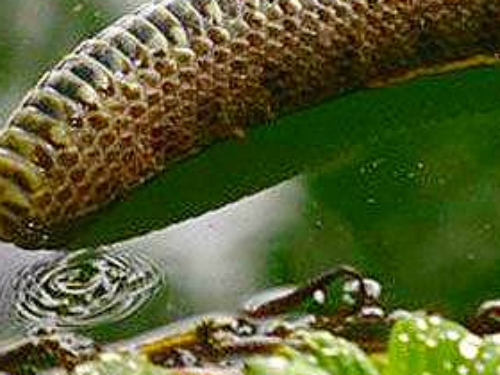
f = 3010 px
Length of the circular ripple (longest side)?
4.4 cm.

